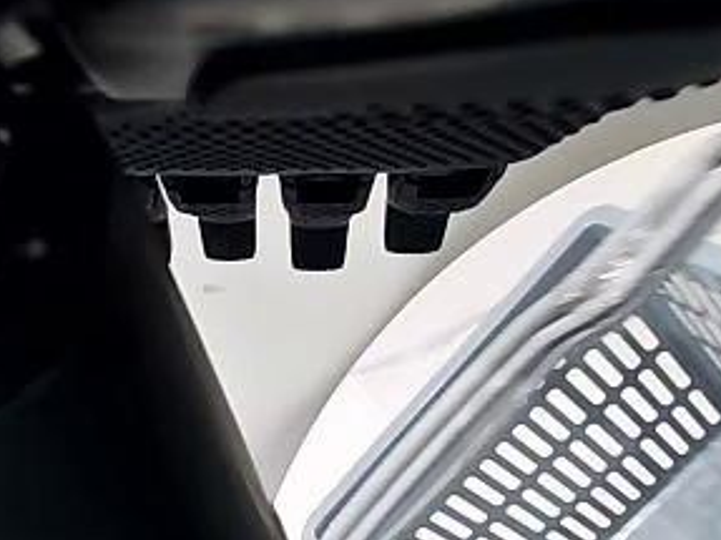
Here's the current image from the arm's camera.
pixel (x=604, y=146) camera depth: 0.845m
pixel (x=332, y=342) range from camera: 0.822m
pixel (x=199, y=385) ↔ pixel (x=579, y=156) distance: 0.817m
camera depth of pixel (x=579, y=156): 0.835m
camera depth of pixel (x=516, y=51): 0.056m
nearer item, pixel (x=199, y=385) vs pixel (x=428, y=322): pixel (x=199, y=385)
